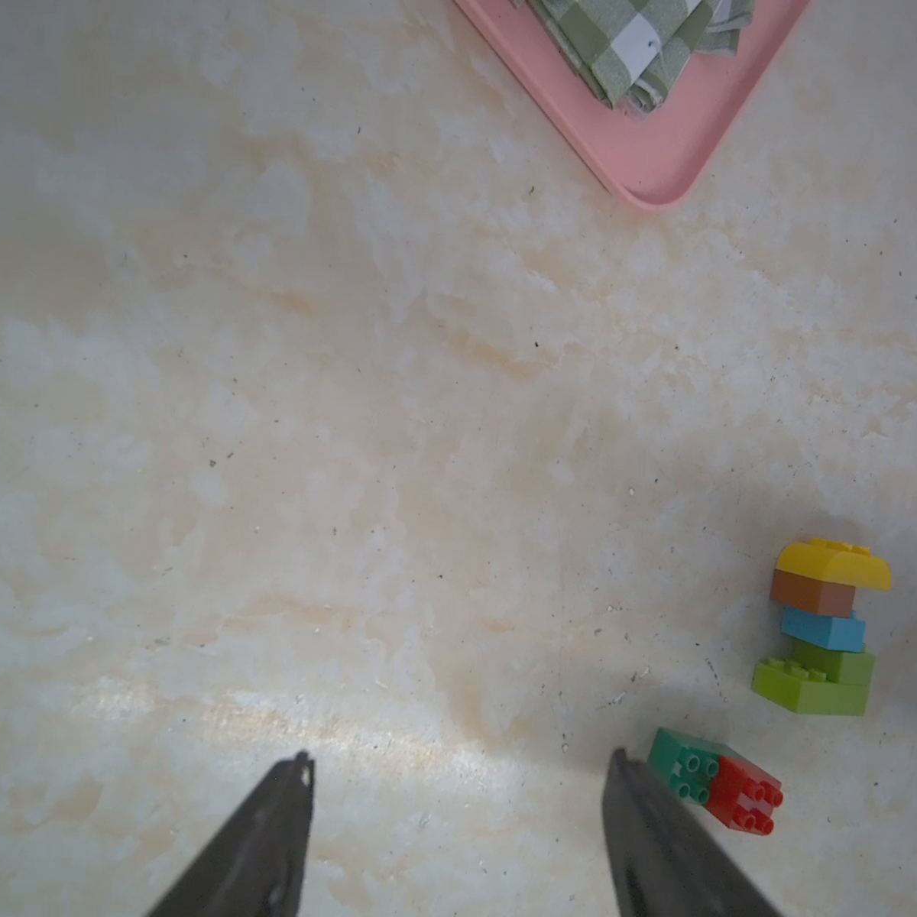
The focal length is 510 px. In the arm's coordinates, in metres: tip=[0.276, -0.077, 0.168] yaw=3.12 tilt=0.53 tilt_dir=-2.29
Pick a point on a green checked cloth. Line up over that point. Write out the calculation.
Green checked cloth: at (629, 43)
Spot straight below the gripper: (330, 576)
Offset right in the image: about 0.142 m
Offset up in the image: about 0.237 m
Image right, in the arm's axes = (cos(yaw), sin(yaw)) = (cos(3.12), sin(3.12)) = (-1.000, 0.022)
Image up, in the arm's axes = (-sin(yaw), cos(yaw)) = (-0.022, -1.000)
Move = offset right * image right + offset up * image up = 0.142 * (-1.000, 0.022) + 0.237 * (-0.022, -1.000) = (-0.147, -0.234) m
New position = tip + move = (0.276, -0.077) + (-0.147, -0.234) = (0.129, -0.311) m
Distance to move = sqrt((-0.147)^2 + (-0.234)^2) = 0.276 m
Lined up already (within 0.02 m)? 0.276 >= 0.02, so no
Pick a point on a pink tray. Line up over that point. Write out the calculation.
Pink tray: at (649, 154)
Spot straight below the gripper: (330, 576)
Offset right in the image: about 0.167 m
Offset up in the image: about 0.200 m
Image right, in the arm's axes = (cos(yaw), sin(yaw)) = (cos(3.12), sin(3.12)) = (-1.000, 0.022)
Image up, in the arm's axes = (-sin(yaw), cos(yaw)) = (-0.022, -1.000)
Move = offset right * image right + offset up * image up = 0.167 * (-1.000, 0.022) + 0.200 * (-0.022, -1.000) = (-0.171, -0.196) m
New position = tip + move = (0.276, -0.077) + (-0.171, -0.196) = (0.105, -0.273) m
Distance to move = sqrt((-0.171)^2 + (-0.196)^2) = 0.260 m
Lined up already (within 0.02 m)? 0.260 >= 0.02, so no
